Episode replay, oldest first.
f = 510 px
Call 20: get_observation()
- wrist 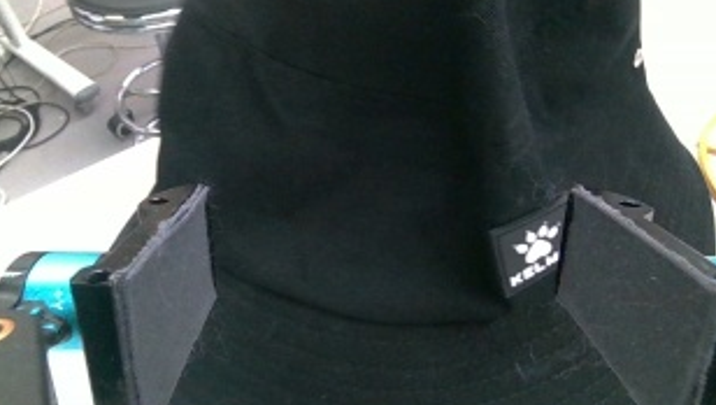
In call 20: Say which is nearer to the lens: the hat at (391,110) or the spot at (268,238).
The hat at (391,110) is the nearer one.
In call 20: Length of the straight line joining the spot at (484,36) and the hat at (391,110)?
My estimate is 3.6 centimeters.
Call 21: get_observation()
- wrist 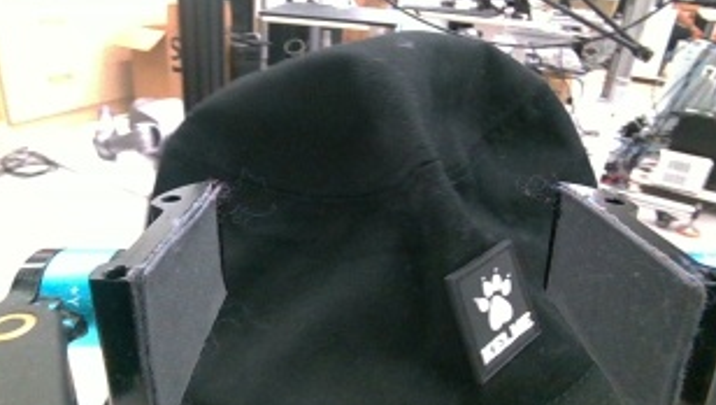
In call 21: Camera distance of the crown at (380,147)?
Roughly 16.4 centimeters.
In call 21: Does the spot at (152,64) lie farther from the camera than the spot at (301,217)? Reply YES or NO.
YES
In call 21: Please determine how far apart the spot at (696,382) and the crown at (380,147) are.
About 10.7 centimeters, straight-line.
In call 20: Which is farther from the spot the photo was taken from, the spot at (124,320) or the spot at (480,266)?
My answer is the spot at (480,266).
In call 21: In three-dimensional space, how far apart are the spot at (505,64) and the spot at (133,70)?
Just about 306.2 centimeters.
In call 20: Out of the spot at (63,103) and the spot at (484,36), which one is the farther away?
I think the spot at (63,103).
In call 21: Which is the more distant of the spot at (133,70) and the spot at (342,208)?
It would be the spot at (133,70).
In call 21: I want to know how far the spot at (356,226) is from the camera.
I'd say 17.1 centimeters.
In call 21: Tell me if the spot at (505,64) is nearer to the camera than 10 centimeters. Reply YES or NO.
NO
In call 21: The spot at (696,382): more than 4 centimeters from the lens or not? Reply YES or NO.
YES
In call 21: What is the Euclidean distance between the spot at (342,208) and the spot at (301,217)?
It comes to 1.7 centimeters.
